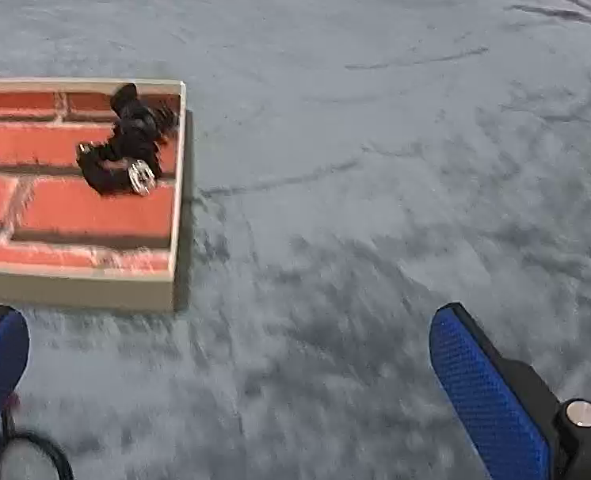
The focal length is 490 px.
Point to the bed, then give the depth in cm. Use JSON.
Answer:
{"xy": [463, 145], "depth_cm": 41.9}

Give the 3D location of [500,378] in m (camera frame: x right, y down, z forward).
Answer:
(0.041, 0.028, 0.089)

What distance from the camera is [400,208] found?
368mm

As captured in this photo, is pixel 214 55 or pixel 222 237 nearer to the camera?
pixel 222 237

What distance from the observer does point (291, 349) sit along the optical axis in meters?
0.272

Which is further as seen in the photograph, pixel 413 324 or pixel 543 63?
pixel 543 63

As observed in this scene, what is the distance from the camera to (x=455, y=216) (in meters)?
0.362

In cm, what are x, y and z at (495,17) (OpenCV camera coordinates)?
(25.5, -26.0, 52.1)

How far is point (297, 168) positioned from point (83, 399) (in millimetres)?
249

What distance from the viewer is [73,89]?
0.406 metres

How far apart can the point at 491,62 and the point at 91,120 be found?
0.421m

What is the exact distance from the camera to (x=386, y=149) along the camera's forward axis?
42.5 centimetres

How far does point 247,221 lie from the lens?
0.346 m

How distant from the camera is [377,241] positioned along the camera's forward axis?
0.340 metres

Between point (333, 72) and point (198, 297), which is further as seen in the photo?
point (333, 72)

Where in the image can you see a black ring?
[28, 479]

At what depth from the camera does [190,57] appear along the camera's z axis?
0.529 metres

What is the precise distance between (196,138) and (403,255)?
20.6 cm

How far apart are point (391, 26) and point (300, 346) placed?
19.89 inches
